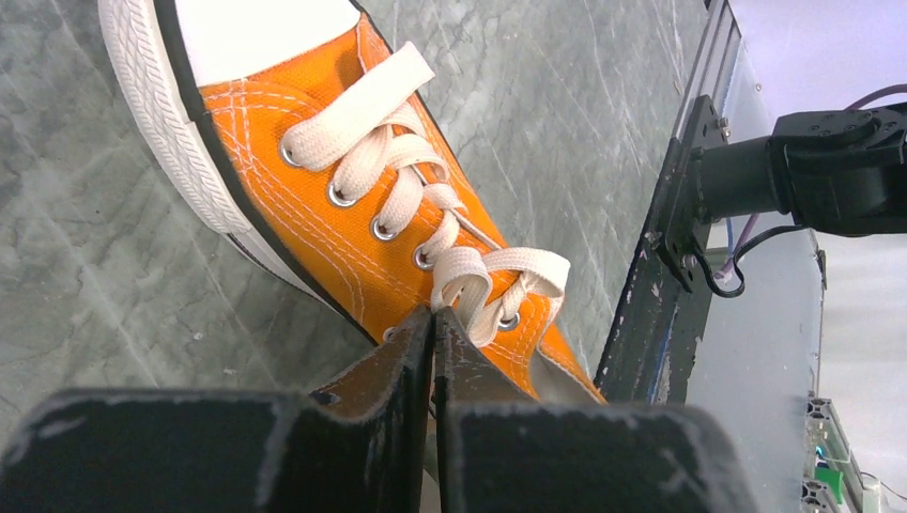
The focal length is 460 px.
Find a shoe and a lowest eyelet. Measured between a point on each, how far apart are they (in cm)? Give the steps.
Shoe: at (288, 127), depth: about 12.2 cm
Lowest eyelet: at (335, 197), depth: about 13.2 cm
Difference across the image: about 2.0 cm
Depth difference = 13.2 - 12.2 = 1.0 cm
Straight-line distance = sqrt(difference across the image^2 + depth difference^2) = sqrt(2.0^2 + 1.0^2) = 2.2 cm
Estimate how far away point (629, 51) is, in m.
0.363
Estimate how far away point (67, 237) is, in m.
0.125
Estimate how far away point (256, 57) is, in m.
0.119
